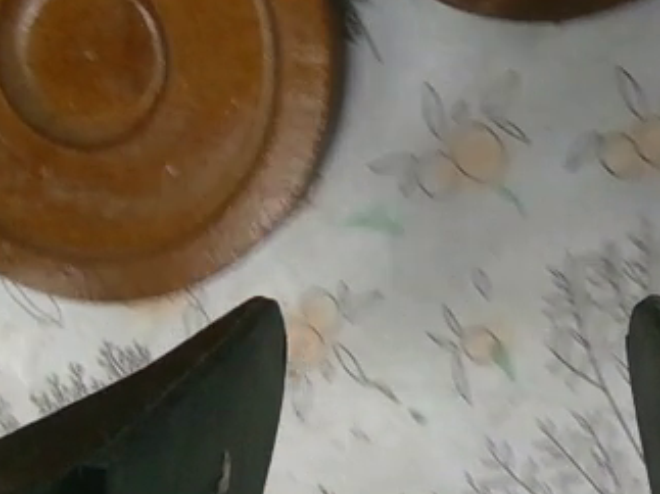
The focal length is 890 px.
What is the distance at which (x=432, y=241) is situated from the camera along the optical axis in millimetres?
191

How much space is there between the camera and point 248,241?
0.626 feet

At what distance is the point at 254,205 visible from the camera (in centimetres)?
18.9

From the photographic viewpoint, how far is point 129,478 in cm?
8.5

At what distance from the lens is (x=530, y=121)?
0.178 m

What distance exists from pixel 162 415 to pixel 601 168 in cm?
11.3

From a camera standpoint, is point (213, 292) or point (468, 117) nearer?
point (468, 117)

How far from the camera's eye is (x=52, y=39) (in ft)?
0.646

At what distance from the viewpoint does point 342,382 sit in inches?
8.14

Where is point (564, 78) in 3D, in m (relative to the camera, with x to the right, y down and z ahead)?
(0.048, -0.034, 0.173)

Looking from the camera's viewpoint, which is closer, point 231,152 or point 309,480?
point 231,152

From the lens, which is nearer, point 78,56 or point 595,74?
point 595,74

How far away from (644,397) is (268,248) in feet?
0.314

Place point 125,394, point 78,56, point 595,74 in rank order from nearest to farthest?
point 125,394 < point 595,74 < point 78,56

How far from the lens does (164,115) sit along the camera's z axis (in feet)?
0.629

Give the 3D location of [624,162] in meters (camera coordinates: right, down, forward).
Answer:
(0.060, -0.017, 0.175)

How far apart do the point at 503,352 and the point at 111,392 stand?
10.8cm

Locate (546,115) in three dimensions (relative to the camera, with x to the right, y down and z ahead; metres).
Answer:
(0.044, -0.027, 0.176)

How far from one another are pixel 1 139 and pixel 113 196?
1.11 inches

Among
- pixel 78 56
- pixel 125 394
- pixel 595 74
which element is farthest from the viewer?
pixel 78 56

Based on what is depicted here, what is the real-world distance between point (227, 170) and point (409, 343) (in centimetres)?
5.5

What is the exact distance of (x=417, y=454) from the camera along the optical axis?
8.14 inches

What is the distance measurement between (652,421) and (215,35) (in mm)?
114
